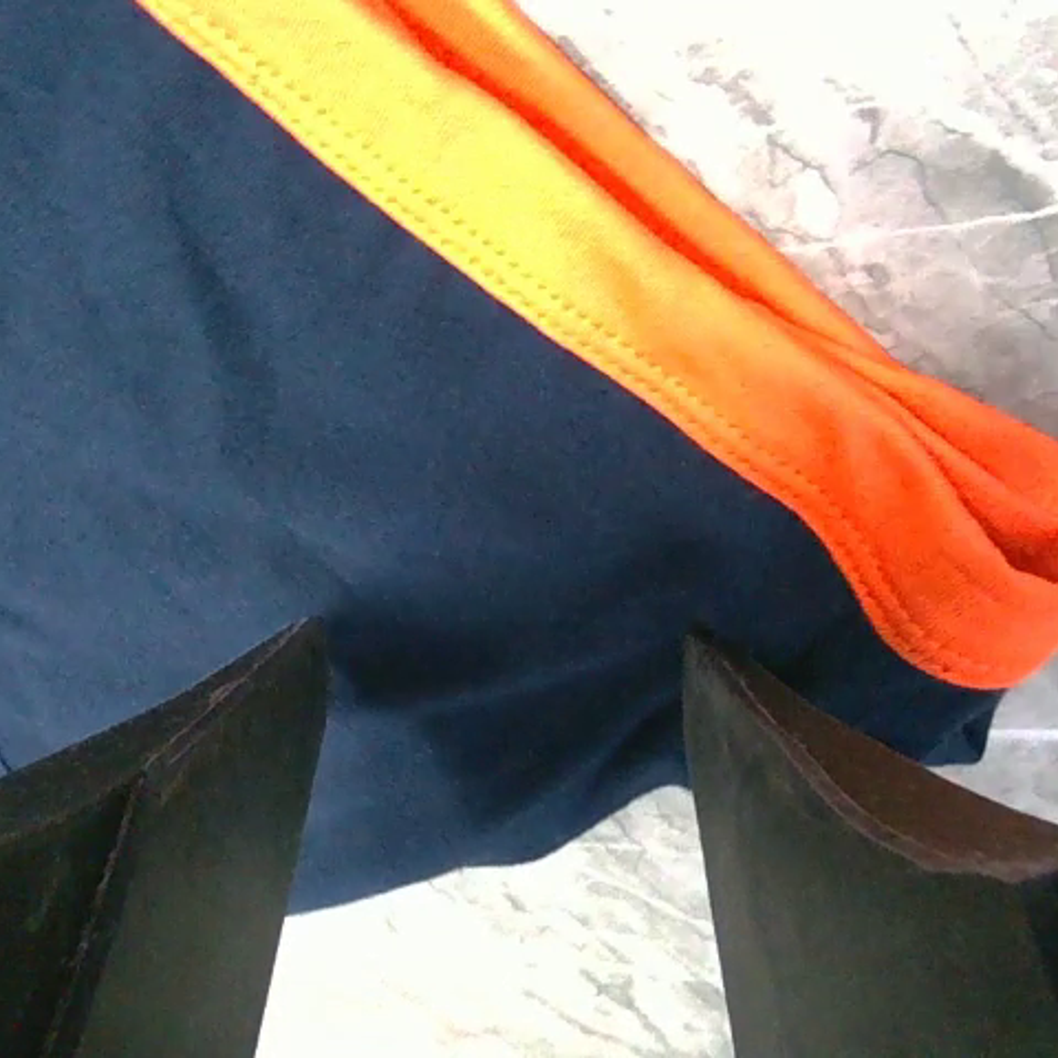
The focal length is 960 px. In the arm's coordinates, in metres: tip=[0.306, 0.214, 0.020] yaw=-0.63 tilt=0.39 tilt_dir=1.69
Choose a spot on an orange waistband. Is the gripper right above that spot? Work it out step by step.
Orange waistband: at (426, 93)
Where the gripper would land: (500, 644)
Error right in the image: about -0.006 m
Error up in the image: about 0.080 m
Image right, in the arm's axes = (cos(yaw), sin(yaw)) = (cos(-0.63), sin(-0.63)) = (0.808, -0.589)
Image up, in the arm's axes = (-sin(yaw), cos(yaw)) = (0.589, 0.808)
Move = error right * image right + error up * image up = -0.006 * (0.808, -0.589) + 0.080 * (0.589, 0.808) = (0.042, 0.068) m
Goal = tip + move = (0.306, 0.214) + (0.042, 0.068) = (0.348, 0.282) m
Length of the move = sqrt(0.042^2 + 0.068^2) = 0.080 m
Lined up (within 0.02 m)? 0.080 >= 0.02, so no
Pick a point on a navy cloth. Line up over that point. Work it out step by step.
Navy cloth: at (62, 408)
Where the gripper would land: (500, 644)
Error right in the image: about -0.071 m
Error up in the image: about 0.031 m
Image right, in the arm's axes = (cos(yaw), sin(yaw)) = (cos(-0.63), sin(-0.63)) = (0.808, -0.589)
Image up, in the arm's axes = (-sin(yaw), cos(yaw)) = (0.589, 0.808)
Move = error right * image right + error up * image up = -0.071 * (0.808, -0.589) + 0.031 * (0.589, 0.808) = (-0.039, 0.067) m
Goal = tip + move = (0.306, 0.214) + (-0.039, 0.067) = (0.267, 0.281) m
Length of the move = sqrt((-0.039)^2 + 0.067^2) = 0.078 m
Already lined up (within 0.02 m)? 0.078 >= 0.02, so no
